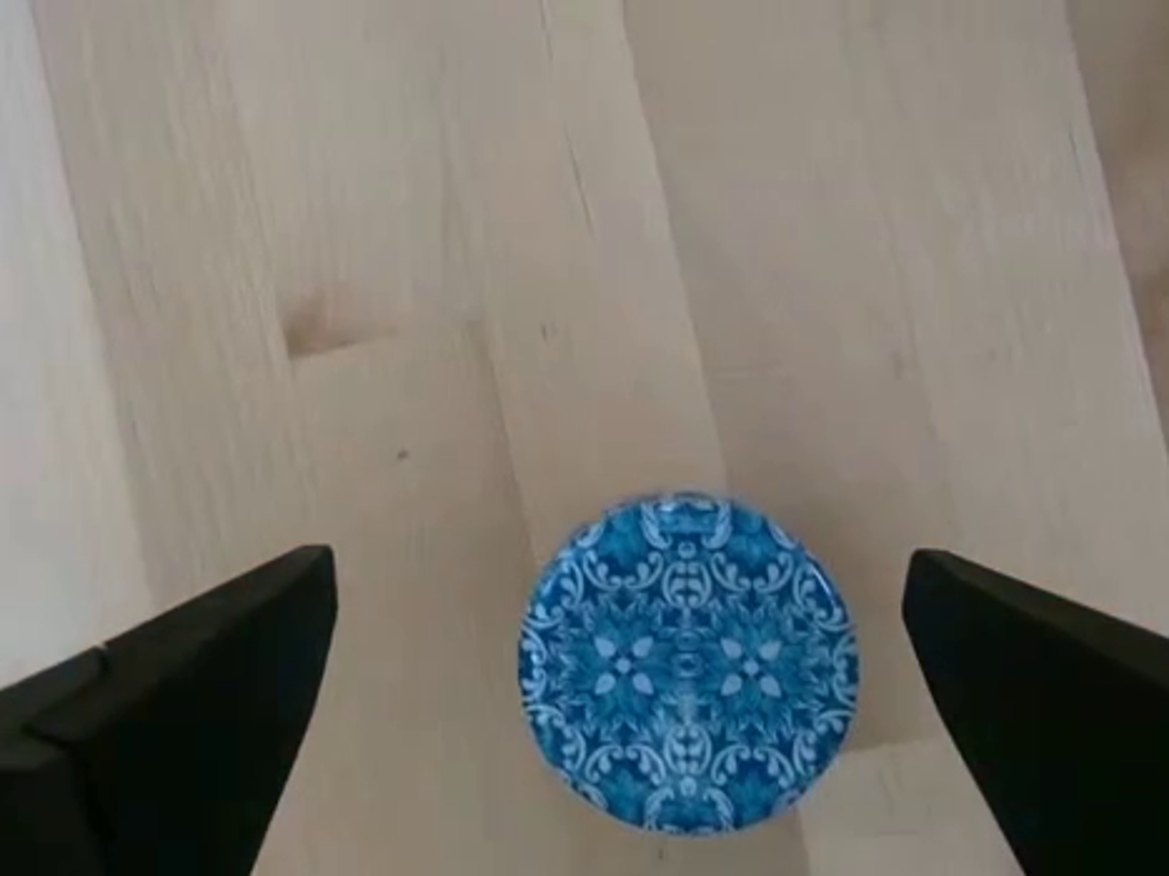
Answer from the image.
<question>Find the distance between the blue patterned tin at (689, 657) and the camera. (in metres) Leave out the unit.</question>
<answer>0.145</answer>
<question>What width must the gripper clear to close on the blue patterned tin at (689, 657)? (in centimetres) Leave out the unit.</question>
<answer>5.9</answer>
